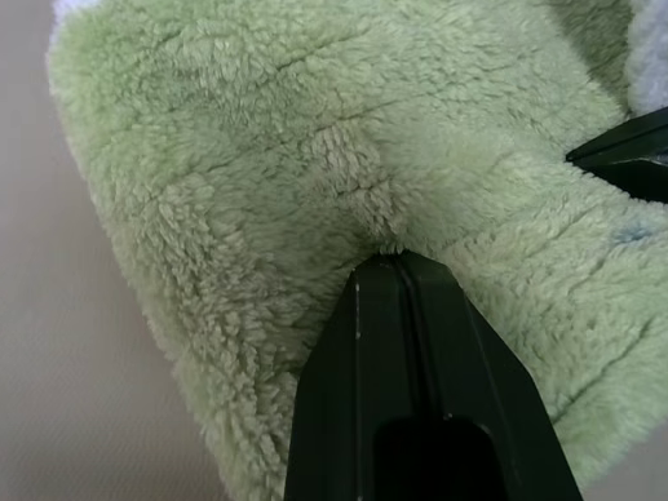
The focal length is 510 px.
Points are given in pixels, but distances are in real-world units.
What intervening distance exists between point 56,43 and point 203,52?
2.8 centimetres

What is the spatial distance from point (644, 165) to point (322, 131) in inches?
2.74

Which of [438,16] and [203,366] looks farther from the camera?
[438,16]

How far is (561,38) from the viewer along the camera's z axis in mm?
120

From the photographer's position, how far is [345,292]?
0.260ft

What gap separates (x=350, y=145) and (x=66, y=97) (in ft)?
0.169

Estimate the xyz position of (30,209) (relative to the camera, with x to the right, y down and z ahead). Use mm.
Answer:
(-63, -9, 105)

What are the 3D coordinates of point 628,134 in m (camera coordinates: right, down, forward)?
(0.067, -0.026, 0.114)

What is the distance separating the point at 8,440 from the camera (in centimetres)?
9.0

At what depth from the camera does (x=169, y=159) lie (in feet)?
0.283

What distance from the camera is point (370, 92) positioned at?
0.318 feet

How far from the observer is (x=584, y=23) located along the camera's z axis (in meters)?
0.120

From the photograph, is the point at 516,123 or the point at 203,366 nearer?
the point at 203,366

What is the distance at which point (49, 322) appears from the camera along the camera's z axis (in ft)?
0.317

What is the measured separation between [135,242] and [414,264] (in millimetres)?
47

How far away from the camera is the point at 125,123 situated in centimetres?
8.7

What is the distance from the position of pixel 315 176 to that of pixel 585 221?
55mm

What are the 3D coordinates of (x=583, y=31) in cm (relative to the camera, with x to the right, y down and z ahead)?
(6.1, -5.4, 12.1)

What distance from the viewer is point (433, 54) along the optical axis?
0.105 m

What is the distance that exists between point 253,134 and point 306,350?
40 millimetres
